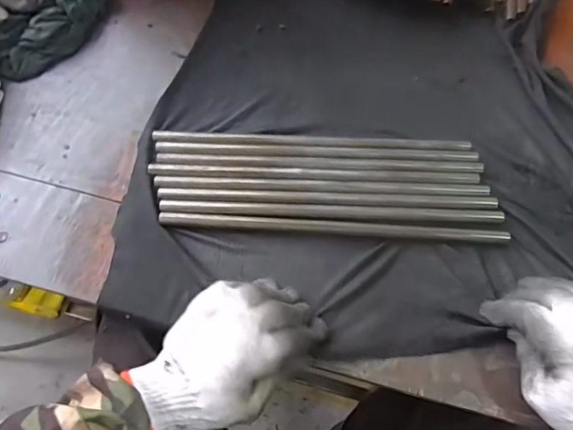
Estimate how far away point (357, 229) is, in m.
0.43
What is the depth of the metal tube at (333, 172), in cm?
45.7
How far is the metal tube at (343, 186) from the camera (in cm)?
45.1
